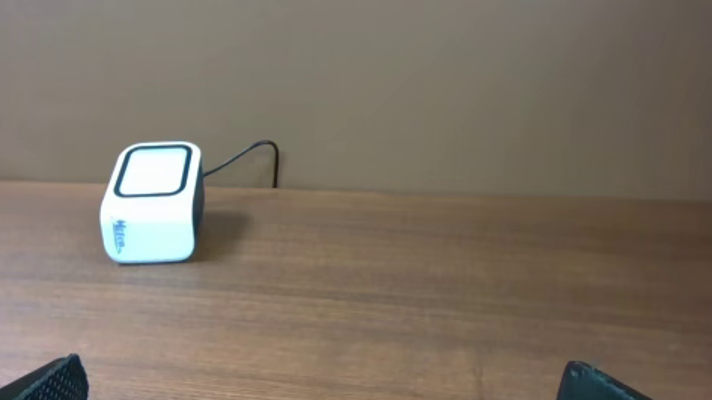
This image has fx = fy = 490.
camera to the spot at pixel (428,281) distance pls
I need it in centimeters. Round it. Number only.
45

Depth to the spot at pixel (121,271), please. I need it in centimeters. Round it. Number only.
46

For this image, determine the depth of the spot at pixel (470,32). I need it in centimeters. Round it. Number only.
55

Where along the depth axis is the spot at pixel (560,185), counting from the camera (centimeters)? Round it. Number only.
62

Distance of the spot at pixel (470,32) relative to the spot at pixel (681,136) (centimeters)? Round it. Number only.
27

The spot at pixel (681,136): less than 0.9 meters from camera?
Yes.

